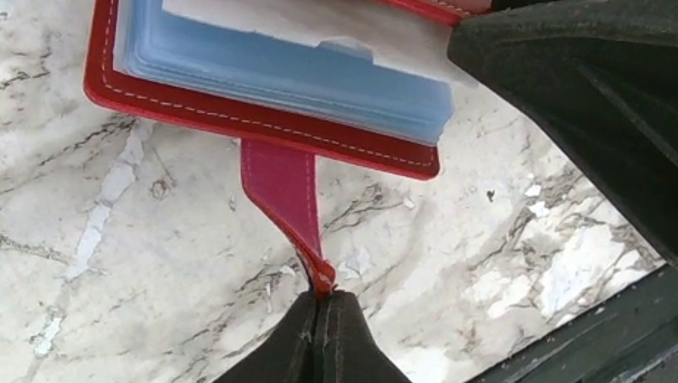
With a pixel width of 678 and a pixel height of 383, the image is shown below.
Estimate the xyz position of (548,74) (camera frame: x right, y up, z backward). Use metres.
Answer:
(0.046, 0.026, -0.141)

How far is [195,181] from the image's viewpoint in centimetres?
20.8

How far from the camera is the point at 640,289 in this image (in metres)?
0.346

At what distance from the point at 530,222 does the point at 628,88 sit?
167 mm

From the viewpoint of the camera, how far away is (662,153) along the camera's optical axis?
0.448ft

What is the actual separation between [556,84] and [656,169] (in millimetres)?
29

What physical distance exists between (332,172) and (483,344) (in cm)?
12.7

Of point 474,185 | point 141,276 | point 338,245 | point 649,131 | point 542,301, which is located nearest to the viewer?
point 649,131

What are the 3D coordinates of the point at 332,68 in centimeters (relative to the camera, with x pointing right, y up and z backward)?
(-0.2, 3.2, -16.6)

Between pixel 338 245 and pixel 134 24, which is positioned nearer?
pixel 134 24

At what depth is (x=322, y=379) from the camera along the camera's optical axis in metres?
0.092

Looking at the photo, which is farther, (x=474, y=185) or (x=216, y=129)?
(x=474, y=185)

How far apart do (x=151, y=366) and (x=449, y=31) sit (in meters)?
0.149

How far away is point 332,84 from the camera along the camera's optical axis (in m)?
0.167

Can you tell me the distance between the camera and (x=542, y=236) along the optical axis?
295mm

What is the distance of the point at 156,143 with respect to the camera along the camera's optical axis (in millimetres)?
198

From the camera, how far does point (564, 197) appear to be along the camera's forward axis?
293 millimetres

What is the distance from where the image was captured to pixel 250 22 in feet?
0.467

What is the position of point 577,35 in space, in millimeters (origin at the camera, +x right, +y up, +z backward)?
(47, 31, -126)

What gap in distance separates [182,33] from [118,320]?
10.7cm

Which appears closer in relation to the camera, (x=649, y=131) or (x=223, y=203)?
(x=649, y=131)

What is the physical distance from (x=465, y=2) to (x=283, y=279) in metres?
0.122

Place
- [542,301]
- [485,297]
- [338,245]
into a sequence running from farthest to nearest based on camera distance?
[542,301]
[485,297]
[338,245]
